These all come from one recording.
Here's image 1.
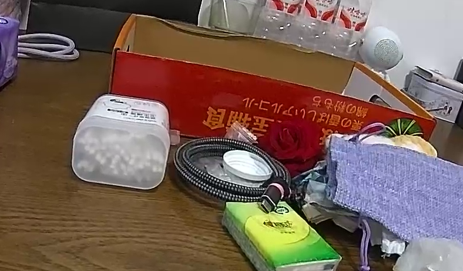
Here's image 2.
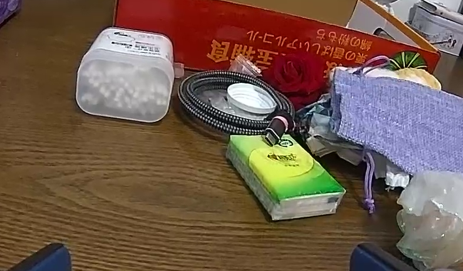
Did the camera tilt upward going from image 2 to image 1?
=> yes
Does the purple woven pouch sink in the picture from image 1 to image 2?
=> no
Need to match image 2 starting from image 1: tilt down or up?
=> down
